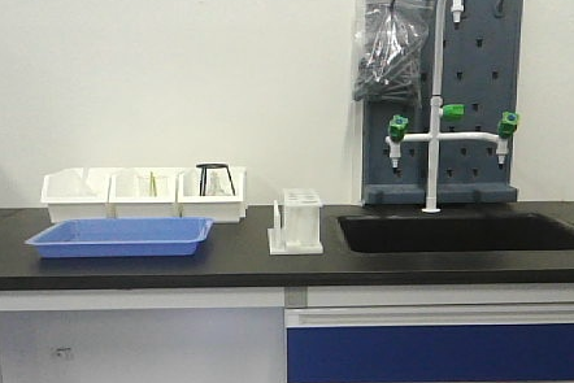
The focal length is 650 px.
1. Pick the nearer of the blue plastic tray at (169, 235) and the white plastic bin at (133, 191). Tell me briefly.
the blue plastic tray
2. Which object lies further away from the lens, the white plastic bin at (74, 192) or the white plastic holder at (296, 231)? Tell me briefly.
The white plastic bin, by depth.
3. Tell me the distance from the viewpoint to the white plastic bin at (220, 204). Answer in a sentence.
I'd estimate 1504 mm.
